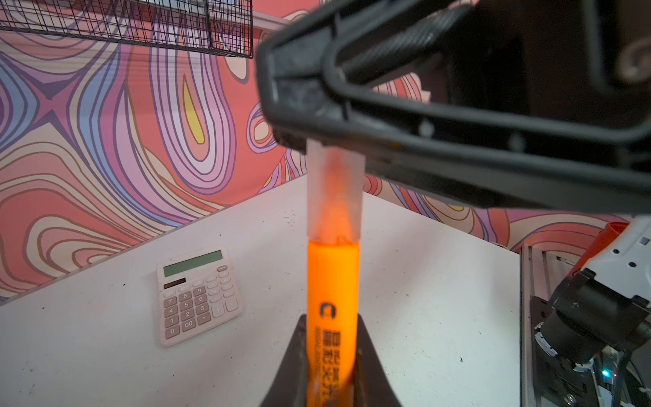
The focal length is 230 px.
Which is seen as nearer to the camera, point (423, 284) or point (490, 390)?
point (490, 390)

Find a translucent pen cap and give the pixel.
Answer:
(335, 197)

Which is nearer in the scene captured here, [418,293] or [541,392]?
[541,392]

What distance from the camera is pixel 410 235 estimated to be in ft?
2.024

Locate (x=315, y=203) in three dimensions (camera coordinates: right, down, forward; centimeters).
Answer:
(-0.3, 0.1, 6.4)

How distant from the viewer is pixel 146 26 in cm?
43.8

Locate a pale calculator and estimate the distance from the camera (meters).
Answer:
[197,296], 0.389 meters

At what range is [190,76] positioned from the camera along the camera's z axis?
0.530 meters

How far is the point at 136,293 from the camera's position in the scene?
1.343ft

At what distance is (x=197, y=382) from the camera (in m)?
0.305

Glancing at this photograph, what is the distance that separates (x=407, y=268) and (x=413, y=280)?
0.031m

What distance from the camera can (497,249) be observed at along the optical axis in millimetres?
596

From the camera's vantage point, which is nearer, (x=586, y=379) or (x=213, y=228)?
(x=586, y=379)

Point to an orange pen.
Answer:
[332,282]

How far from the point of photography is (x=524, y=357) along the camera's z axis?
0.366 metres

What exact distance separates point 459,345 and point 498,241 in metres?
0.414

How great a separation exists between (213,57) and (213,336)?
56.9 cm

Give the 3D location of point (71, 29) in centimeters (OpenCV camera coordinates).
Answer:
(-41.8, -25.9, 37.1)

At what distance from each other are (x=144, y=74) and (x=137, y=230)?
1.056 ft

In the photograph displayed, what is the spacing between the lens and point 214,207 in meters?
0.672
